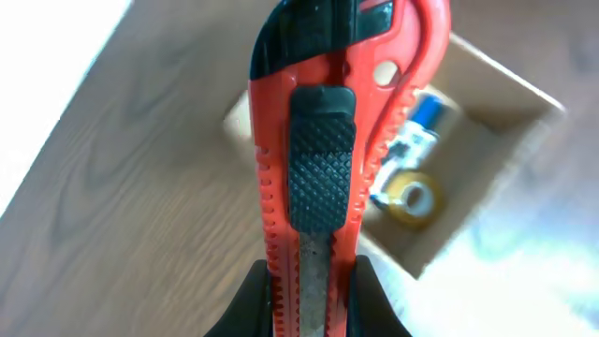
<question>Find a red knife and give the pixel. (Use missing if it's out of view.)</question>
<answer>322,140</answer>
<question>Where along the depth axis is the box at 495,89, counting from the camera? Use cm. Don't use digits. (Use missing if it's out of view.)</question>
<answer>twenty-eight centimetres</answer>
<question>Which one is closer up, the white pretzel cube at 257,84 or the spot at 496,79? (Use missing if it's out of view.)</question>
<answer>missing</answer>
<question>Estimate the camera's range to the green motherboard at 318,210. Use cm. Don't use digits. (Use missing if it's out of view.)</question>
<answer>missing</answer>
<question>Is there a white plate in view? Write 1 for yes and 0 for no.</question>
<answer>0</answer>
